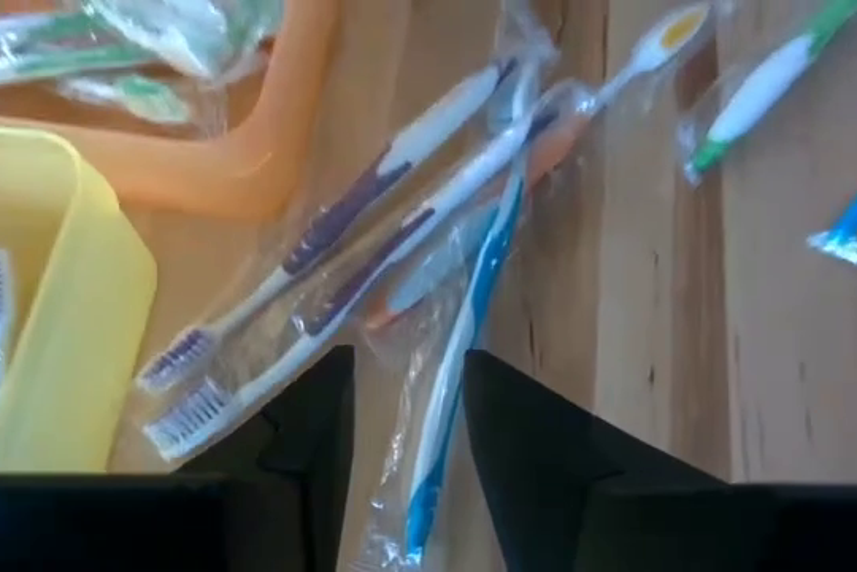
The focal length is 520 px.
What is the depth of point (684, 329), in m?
0.18
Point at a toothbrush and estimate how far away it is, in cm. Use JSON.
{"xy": [181, 359], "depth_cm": 18.2}
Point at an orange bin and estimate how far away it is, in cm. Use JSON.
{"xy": [227, 175], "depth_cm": 16.1}
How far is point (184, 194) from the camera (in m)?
0.19
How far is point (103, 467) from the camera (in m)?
0.18
